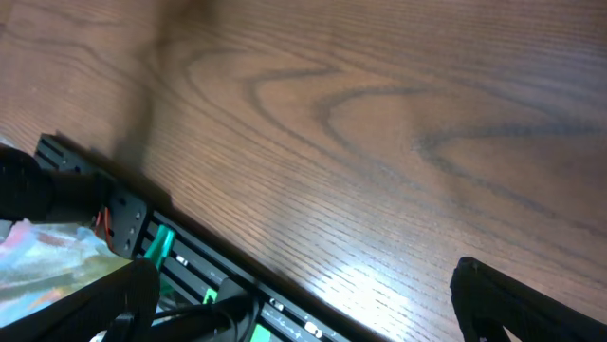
Estimate the distance from the camera to pixel (578, 189).
20.1 cm
From where this photo was taken, how far away is pixel (387, 76)?
26.9 cm
How far is pixel (265, 146) from me, looking through this camera?
31.6 cm
If I'm looking through this camera, how far away is pixel (115, 166)?
42.3 cm
How much distance separates the camera from pixel (112, 213)?
36.9 cm
Would you say pixel (539, 218) is behind pixel (275, 216), depth-wise, from the camera's view? True or false?
False
Give me the direct distance from pixel (578, 189) to pixel (115, 166).
49.3 cm
